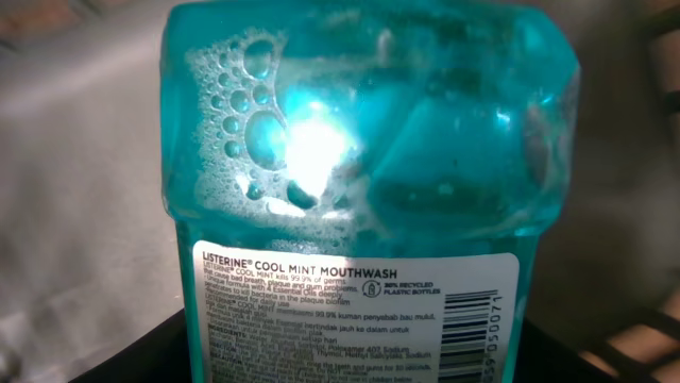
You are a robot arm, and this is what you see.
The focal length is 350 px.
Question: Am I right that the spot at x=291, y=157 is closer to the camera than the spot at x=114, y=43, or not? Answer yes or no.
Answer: yes

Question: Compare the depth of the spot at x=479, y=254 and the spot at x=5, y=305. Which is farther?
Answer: The spot at x=5, y=305 is deeper.

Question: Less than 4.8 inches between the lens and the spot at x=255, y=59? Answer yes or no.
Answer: yes

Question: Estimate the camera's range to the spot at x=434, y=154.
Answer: Approximately 2.3 inches.

